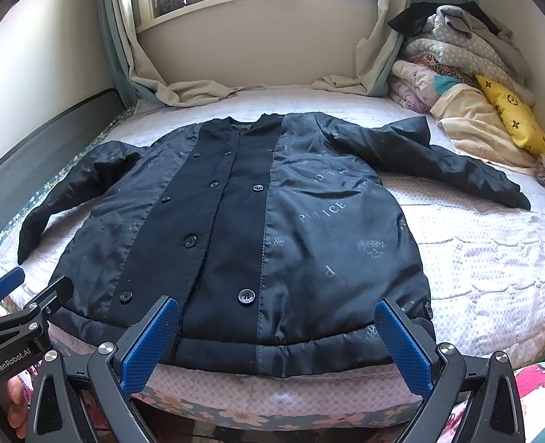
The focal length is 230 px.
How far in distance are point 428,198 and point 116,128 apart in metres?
1.247

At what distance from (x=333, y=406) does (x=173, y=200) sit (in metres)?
0.319

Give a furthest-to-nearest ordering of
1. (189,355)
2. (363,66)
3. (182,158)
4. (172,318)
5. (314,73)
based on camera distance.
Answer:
(314,73)
(363,66)
(182,158)
(189,355)
(172,318)

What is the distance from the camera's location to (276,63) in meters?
0.910

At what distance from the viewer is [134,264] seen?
0.229 m

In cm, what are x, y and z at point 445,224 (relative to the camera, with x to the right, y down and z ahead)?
(22.3, 0.1, 23.8)

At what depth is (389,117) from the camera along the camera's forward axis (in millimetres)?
557

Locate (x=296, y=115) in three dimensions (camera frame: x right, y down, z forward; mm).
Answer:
(55, -250, 504)

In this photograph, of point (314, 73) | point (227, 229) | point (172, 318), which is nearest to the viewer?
point (172, 318)

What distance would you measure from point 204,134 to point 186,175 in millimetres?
187

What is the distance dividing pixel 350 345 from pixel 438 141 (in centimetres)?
55.6

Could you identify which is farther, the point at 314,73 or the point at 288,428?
the point at 314,73

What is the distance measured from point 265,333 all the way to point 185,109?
95.7 centimetres

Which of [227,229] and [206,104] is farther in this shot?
[206,104]

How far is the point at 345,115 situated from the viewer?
574mm

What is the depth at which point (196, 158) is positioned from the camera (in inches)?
17.15

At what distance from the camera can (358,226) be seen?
0.218m

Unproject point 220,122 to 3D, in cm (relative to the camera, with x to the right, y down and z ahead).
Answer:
(-13.2, -25.5, 54.6)

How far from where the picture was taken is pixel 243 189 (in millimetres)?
313

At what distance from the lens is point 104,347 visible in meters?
0.062

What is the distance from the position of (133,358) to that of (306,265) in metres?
0.153

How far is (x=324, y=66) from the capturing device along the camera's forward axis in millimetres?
894

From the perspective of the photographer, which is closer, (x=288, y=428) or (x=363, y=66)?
(x=288, y=428)
